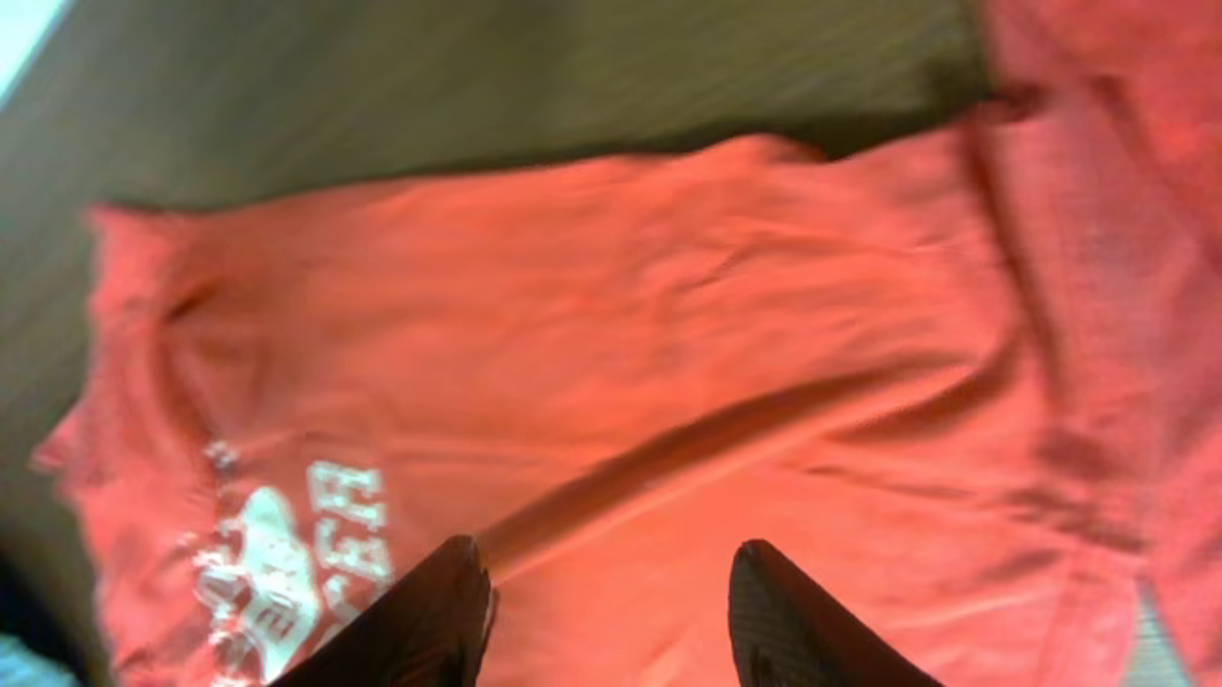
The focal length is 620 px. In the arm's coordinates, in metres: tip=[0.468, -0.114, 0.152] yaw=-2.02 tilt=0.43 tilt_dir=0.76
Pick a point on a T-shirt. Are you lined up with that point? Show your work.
T-shirt: pixel (625, 361)
Where the gripper would land: (773, 330)
Error right in the image: about -0.060 m
Error up in the image: about -0.020 m
Image right, in the arm's axes = (cos(yaw), sin(yaw)) = (cos(-2.02), sin(-2.02)) = (-0.434, -0.901)
Image up, in the arm's axes = (-sin(yaw), cos(yaw)) = (0.901, -0.434)
Move = error right * image right + error up * image up = -0.060 * (-0.434, -0.901) + (-0.020) * (0.901, -0.434) = (0.008, 0.063) m
Target = tip + move = (0.468, -0.114) + (0.008, 0.063) = (0.476, -0.051) m
Length of the move = sqrt(0.008^2 + 0.063^2) = 0.064 m
Lined up (within 0.02 m)? 0.064 >= 0.02, so no
